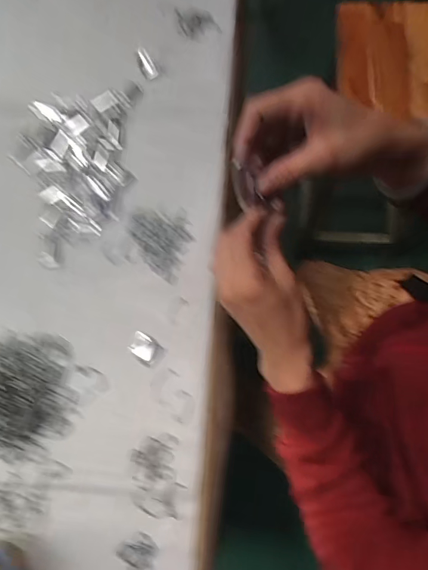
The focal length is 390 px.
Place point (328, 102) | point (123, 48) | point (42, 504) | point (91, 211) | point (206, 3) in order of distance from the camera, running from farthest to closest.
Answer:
point (206, 3) > point (123, 48) > point (91, 211) > point (42, 504) > point (328, 102)

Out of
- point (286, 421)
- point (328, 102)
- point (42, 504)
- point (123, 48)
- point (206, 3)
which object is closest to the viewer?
point (328, 102)

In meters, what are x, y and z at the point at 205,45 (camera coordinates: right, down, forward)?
(-0.010, -0.356, 0.633)

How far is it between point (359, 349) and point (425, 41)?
0.656 metres

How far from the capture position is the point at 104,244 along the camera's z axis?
1.776ft

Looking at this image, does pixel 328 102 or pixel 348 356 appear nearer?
pixel 328 102

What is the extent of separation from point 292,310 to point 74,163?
15.64 inches

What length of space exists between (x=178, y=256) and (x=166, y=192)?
0.095 meters

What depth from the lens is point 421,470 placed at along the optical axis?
0.292m

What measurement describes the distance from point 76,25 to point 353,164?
51.0 cm

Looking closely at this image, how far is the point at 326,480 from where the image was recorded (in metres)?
0.308

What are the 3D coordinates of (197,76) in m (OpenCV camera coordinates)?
(-0.022, -0.309, 0.627)

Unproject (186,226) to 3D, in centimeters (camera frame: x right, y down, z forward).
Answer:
(-3.6, -7.6, 54.5)

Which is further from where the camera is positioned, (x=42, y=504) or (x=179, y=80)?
(x=179, y=80)

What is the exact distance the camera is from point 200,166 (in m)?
0.593

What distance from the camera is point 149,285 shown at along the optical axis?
519 mm

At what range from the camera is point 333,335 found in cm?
58.9

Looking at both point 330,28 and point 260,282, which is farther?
point 330,28

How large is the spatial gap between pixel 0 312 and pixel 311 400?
418mm

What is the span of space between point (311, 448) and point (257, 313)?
0.124 meters

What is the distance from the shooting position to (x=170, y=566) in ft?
1.360

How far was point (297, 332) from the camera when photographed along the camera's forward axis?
316mm

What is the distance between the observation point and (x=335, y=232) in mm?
1208
